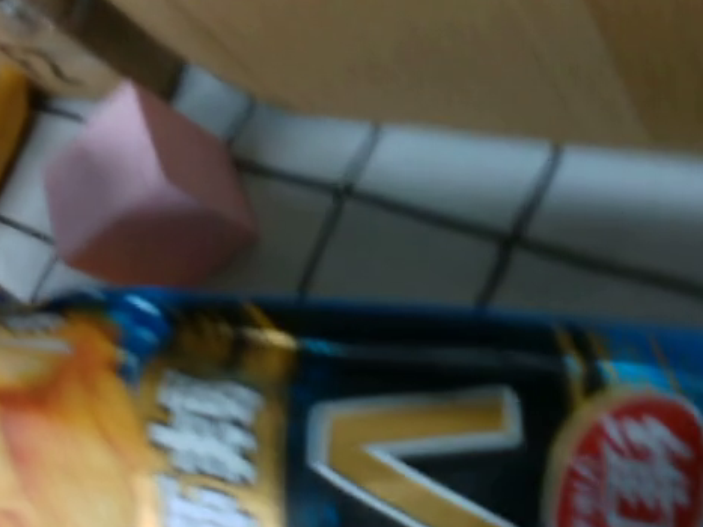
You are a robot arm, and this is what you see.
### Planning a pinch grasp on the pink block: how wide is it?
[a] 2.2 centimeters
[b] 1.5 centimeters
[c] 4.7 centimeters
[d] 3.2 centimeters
c

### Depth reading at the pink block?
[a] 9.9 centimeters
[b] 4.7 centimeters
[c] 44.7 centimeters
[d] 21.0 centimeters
d

